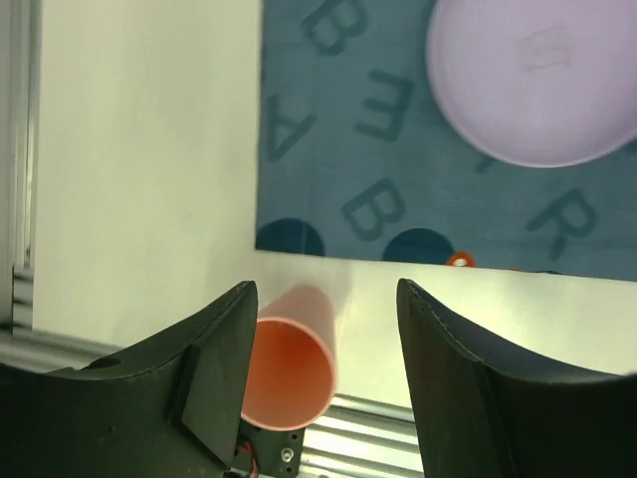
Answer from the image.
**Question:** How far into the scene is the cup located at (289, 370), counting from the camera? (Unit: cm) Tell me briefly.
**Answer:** Roughly 33.5 centimeters from the viewpoint.

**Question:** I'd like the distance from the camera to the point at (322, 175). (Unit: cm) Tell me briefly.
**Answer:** Around 37.4 centimeters.

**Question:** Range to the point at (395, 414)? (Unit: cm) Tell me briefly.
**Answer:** Roughly 40.7 centimeters from the viewpoint.

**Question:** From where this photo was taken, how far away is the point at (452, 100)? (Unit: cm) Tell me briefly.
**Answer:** I'd say 33.9 centimeters.

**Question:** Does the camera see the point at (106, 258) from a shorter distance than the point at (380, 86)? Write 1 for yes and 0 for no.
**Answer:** 0

